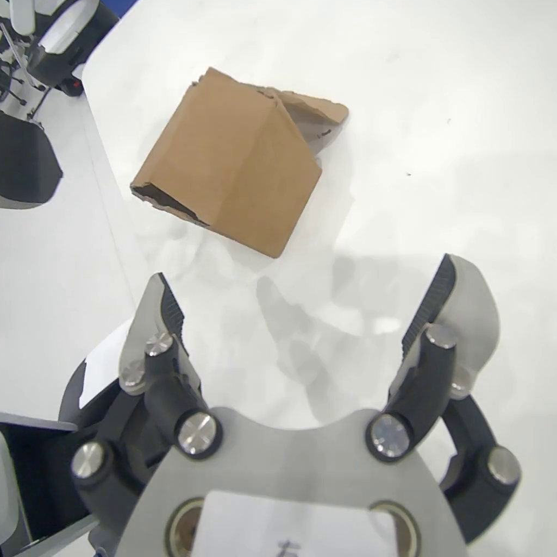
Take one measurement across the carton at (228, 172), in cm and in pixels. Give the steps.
True size ~ 8.8 cm
Opposite edges: (204, 227), (268, 87)
Size in the image = sqrt((268 - 204)**2 + (227 - 87)**2) = 154 px
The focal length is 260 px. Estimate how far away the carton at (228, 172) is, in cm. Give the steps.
Distance from the camera = focal length * true size / size in the image = 260 * 8.8 / 154 = 14.9 cm
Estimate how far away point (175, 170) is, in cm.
14.0
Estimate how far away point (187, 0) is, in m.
0.341
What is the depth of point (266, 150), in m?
0.158
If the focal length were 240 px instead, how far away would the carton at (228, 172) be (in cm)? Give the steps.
Distance from the camera = focal length * true size / size in the image = 240 * 8.8 / 154 = 13.7 cm
